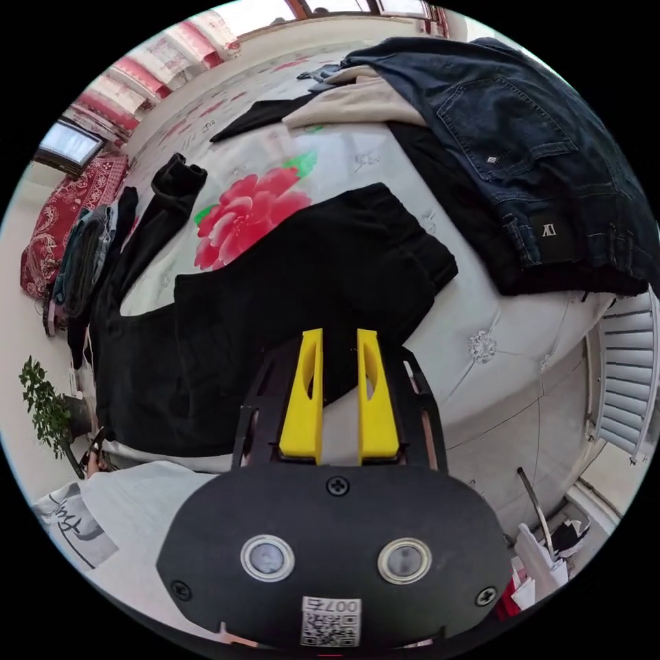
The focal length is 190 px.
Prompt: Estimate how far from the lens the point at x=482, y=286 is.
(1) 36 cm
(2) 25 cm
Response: (2)

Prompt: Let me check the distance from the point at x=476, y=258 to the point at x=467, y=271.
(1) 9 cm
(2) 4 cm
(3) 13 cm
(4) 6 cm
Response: (2)

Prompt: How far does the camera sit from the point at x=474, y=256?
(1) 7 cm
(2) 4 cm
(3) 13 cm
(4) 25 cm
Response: (4)

